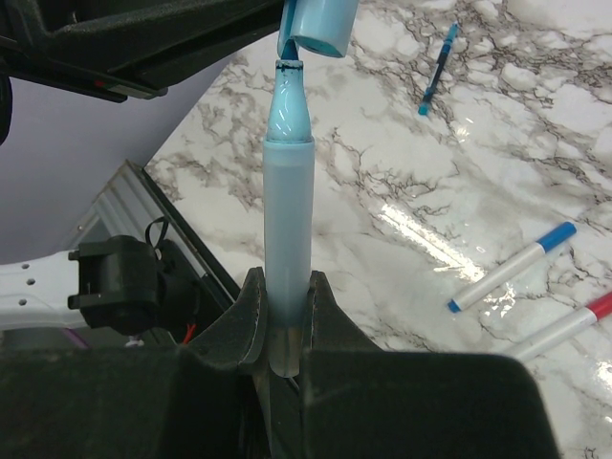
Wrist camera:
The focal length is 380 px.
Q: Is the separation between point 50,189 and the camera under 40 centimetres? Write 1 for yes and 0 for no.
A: 0
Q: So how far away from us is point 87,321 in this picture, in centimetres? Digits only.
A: 34
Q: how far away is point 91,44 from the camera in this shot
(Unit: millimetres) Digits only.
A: 99
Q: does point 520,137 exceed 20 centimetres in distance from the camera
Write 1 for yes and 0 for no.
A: 1
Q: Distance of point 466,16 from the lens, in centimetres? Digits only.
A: 42
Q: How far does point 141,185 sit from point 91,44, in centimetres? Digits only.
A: 53
